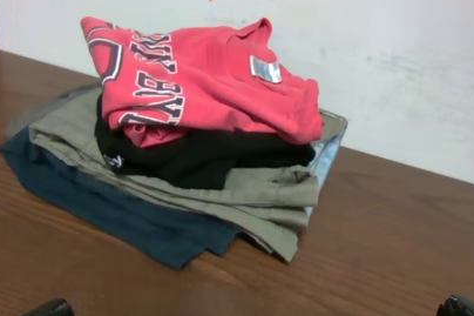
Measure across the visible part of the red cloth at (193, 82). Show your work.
Real span ≈ 21.8 cm
Opposite edges: (102, 82), (315, 82)
Apparent span = 315 − 102 = 213 px
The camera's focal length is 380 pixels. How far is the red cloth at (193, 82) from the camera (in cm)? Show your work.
Distance = focal length × real span / apparent span = 380 × 21.8 / 213 = 38.9 cm
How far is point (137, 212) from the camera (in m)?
0.347
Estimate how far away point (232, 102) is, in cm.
35.6
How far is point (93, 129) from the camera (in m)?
0.359
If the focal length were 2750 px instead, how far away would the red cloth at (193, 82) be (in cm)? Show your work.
Distance = focal length × real span / apparent span = 2750 × 21.8 / 213 = 281.5 cm
